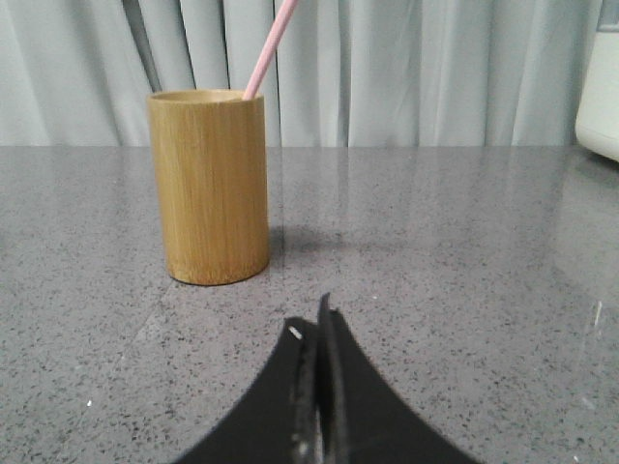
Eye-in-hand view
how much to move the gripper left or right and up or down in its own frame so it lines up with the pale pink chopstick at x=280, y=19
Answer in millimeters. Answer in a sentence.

It's 21 mm to the left and 84 mm up in the gripper's frame.

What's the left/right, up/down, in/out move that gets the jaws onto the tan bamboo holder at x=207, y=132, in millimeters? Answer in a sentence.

Your fingertips get to the tan bamboo holder at x=207, y=132 if you move the hand 69 mm to the left, 16 mm up and 210 mm forward.

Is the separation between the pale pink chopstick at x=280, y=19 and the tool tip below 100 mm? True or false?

false

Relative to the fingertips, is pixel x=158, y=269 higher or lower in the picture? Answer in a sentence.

Pixel x=158, y=269 is higher in the picture.

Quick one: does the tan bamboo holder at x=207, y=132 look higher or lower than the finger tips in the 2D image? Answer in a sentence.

In the 2D image, the tan bamboo holder at x=207, y=132 appears higher than the finger tips.

